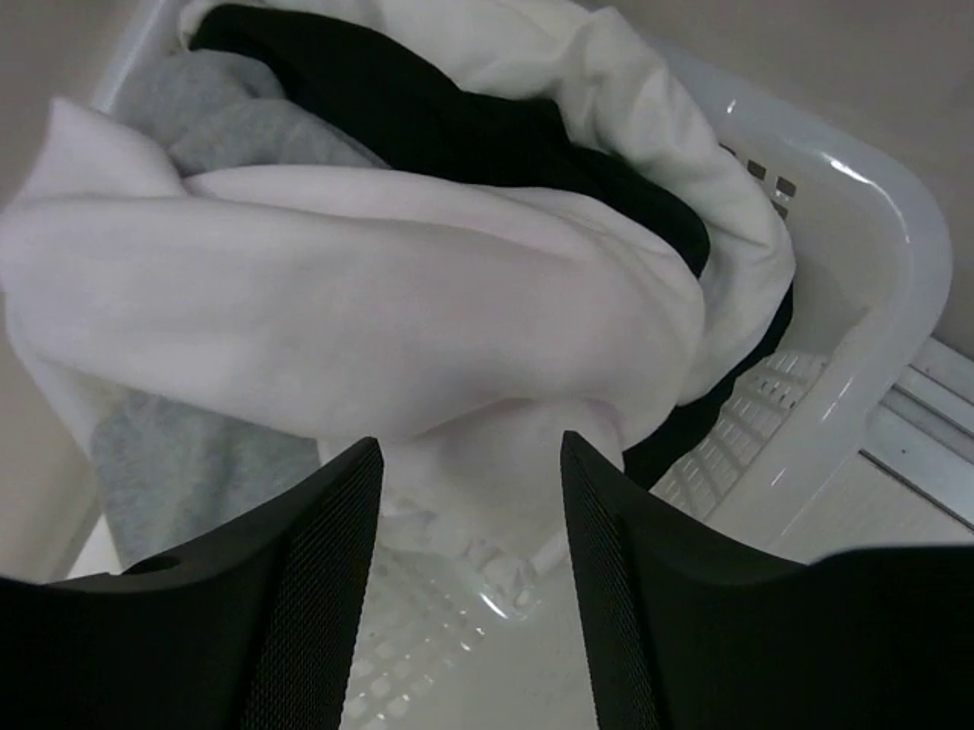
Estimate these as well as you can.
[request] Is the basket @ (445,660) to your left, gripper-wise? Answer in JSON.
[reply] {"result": true}
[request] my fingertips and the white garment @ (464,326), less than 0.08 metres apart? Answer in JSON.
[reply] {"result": true}
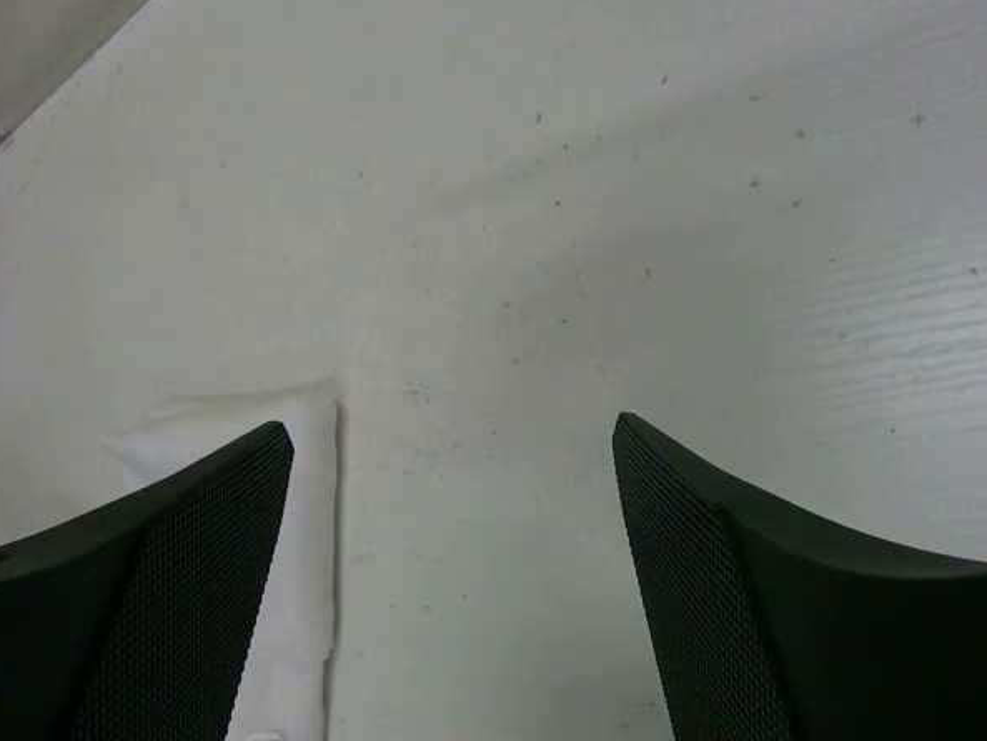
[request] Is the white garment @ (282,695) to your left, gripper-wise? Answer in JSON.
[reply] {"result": true}
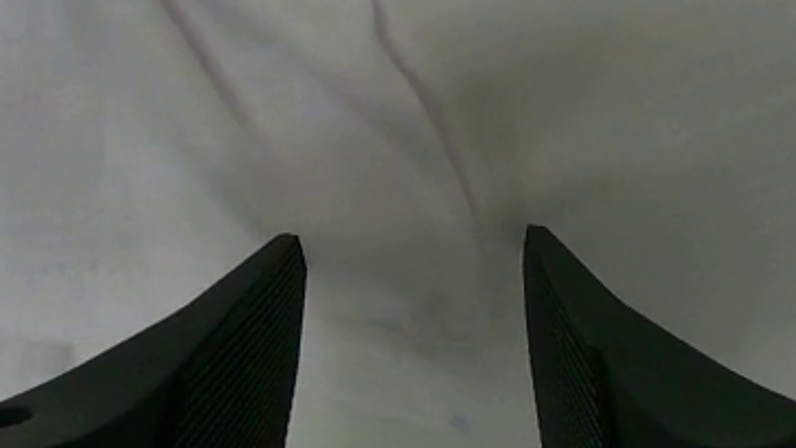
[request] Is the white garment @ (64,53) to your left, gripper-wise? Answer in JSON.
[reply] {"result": true}
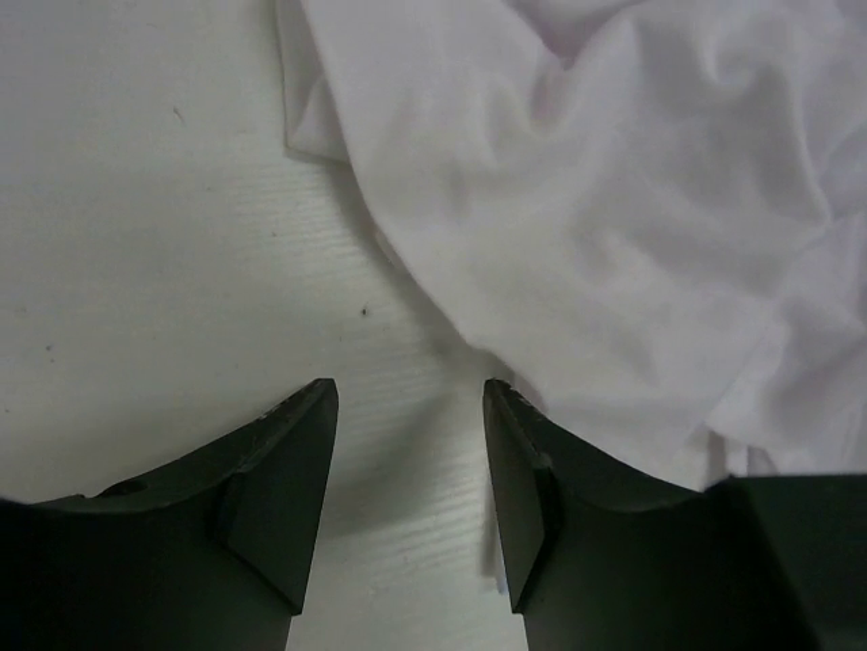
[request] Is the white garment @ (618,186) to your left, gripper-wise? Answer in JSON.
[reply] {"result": false}
